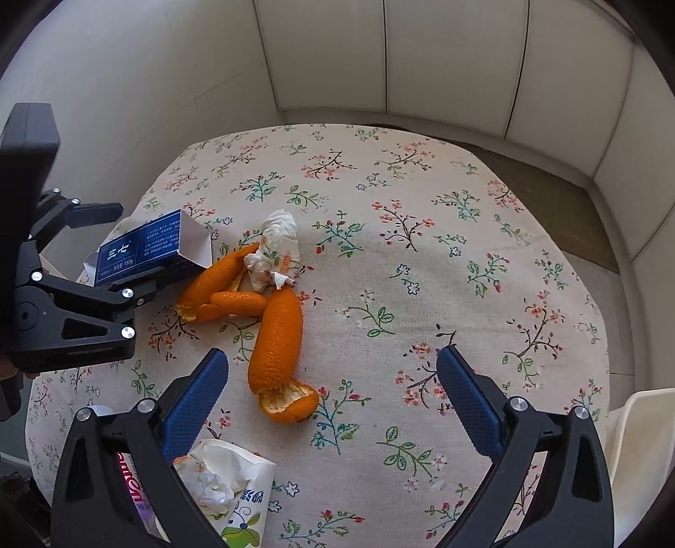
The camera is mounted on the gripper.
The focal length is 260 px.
How far away does pixel (260,382) sit from the point where this was shot? Use a full sentence. The distance between the lens and pixel (260,382) is 5 inches.
please estimate depth for pixel (539,162)
Use a full sentence. The distance from the camera to pixel (539,162) is 25 inches.
Tell me how far into the scene pixel (413,390) sits, measured from the camera. Use a full sentence. The camera is separated from pixel (413,390) by 6 inches.
the depth at pixel (361,179)? Use a full sentence. The distance between the lens and pixel (361,179) is 9 inches.
please estimate depth for pixel (195,346)
Use a full sentence. Measured from the camera, pixel (195,346) is 7 inches away.
How far does the camera sit from pixel (279,91)? Use a full sentence. Seen from the camera, pixel (279,91) lies at a depth of 29 inches.
